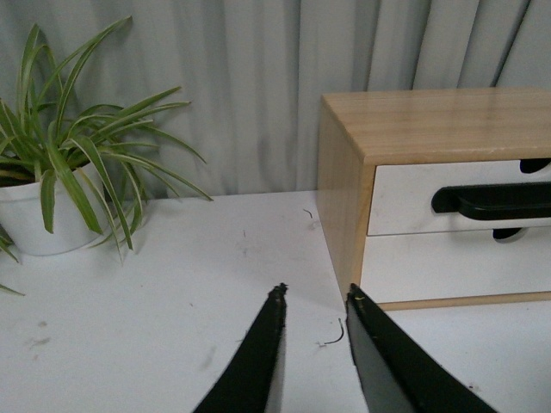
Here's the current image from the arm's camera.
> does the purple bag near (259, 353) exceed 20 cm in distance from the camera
This image doesn't seem to have a purple bag in it.
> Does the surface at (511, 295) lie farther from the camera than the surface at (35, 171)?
no
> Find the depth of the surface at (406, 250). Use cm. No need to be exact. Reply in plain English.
37 cm, roughly.
